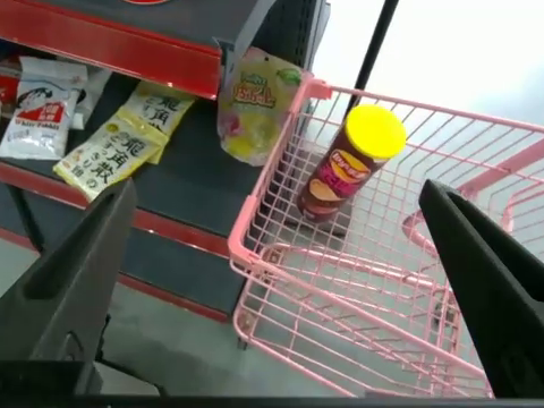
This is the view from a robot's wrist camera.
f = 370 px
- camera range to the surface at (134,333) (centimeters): 104.5
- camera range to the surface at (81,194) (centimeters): 66.7
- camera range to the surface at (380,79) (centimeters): 164.2
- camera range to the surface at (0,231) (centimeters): 104.6
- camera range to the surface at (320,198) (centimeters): 52.2
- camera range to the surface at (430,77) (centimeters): 167.0
